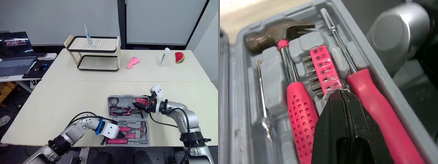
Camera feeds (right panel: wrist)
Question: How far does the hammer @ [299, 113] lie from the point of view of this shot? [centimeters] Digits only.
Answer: 9.2

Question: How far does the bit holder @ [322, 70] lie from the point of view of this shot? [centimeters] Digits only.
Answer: 10.4

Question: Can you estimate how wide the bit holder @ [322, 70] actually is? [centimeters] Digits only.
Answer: 1.4

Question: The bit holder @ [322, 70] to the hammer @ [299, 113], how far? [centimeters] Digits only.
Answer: 3.6

